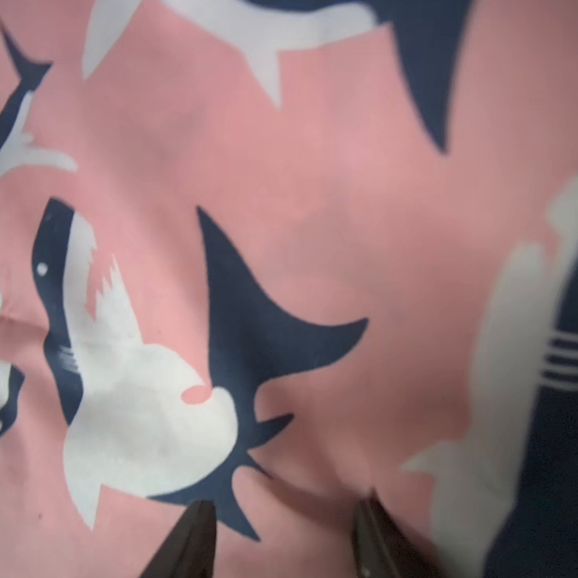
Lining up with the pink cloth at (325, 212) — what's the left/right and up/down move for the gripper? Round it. Right: 1 centimeter and up: 7 centimeters.
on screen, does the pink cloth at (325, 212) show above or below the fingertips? In the photo, the pink cloth at (325, 212) is above the fingertips.
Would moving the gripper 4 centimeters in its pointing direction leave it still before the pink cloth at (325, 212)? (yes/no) No.
